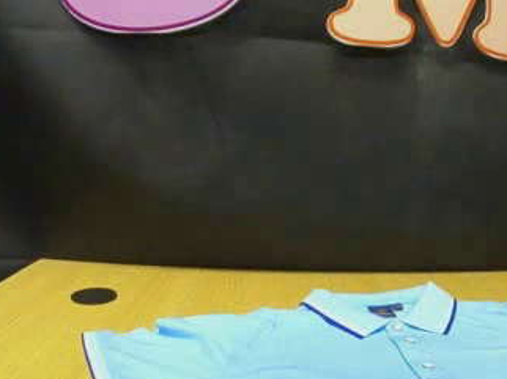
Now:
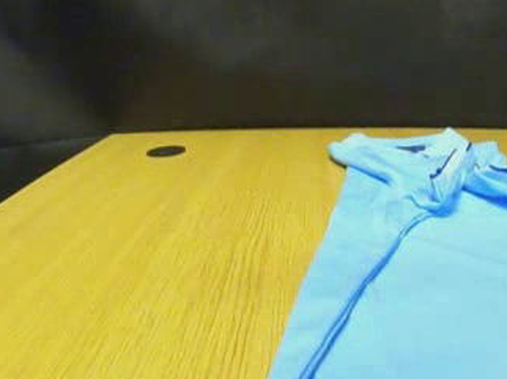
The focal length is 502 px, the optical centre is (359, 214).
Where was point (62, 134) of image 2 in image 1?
out of view
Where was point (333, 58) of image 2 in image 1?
[294, 188]
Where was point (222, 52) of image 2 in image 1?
[164, 174]
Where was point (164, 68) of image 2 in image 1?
[96, 188]
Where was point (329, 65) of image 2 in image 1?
[290, 196]
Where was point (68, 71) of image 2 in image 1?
out of view
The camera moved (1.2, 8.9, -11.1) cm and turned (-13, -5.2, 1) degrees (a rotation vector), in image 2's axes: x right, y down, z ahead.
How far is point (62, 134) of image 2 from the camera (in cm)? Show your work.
In image 1: out of view, so can't triangulate
Depth ~ 70.3 cm
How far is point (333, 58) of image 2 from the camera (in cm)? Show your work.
In image 1: (294, 188)
Lens distortion: too large to triangulate
Depth ~ 72.8 cm
